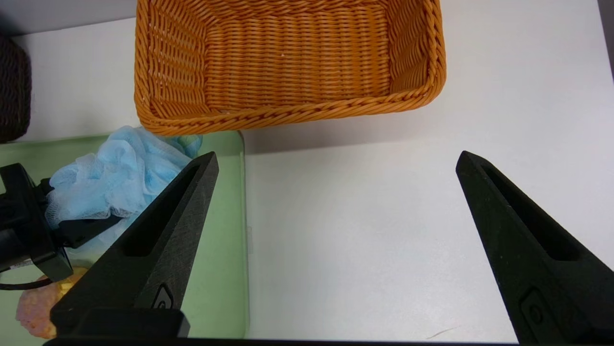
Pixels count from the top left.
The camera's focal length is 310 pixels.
point column 526, row 124 camera depth: 33.7 cm
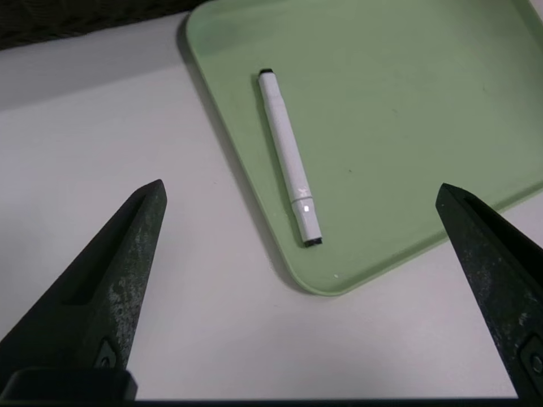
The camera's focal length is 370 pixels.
point column 150, row 377 camera depth: 24.1 cm
